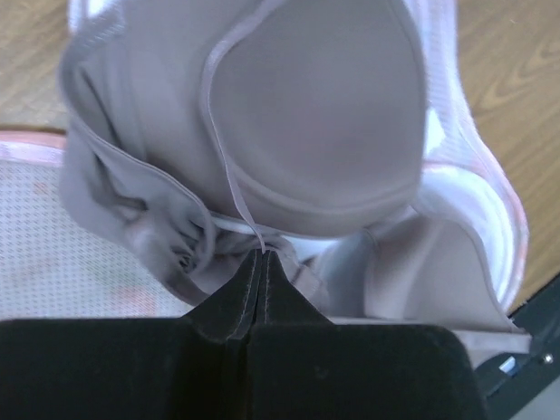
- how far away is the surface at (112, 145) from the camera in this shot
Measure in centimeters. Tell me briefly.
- It's roughly 13.8 centimetres from the lens.
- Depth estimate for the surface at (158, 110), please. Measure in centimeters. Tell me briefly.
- Its depth is about 13.5 centimetres.
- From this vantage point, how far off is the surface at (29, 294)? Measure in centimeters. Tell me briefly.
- It's 17.3 centimetres away.
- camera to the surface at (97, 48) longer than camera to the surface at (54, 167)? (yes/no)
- no
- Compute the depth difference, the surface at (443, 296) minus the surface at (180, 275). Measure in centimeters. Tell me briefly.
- 8.0 centimetres.
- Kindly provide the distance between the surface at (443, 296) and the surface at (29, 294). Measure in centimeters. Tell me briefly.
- ~23.5 centimetres
